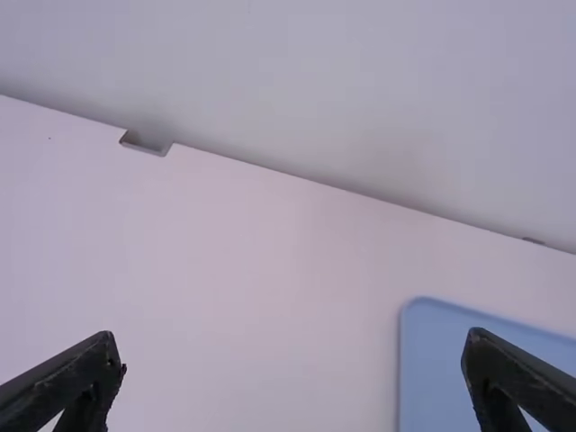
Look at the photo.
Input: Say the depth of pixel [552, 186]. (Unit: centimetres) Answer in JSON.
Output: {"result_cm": 44.9}
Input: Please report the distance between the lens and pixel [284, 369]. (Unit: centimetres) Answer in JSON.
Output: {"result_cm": 33.9}
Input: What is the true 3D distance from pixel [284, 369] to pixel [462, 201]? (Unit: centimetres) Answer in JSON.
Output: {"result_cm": 34.2}
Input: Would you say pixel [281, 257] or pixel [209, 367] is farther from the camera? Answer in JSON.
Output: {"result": "pixel [281, 257]"}
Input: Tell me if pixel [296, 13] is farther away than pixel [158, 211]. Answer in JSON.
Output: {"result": false}
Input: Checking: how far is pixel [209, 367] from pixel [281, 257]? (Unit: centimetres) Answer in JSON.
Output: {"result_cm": 14.2}
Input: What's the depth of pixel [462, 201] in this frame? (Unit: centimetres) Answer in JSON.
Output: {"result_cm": 49.8}
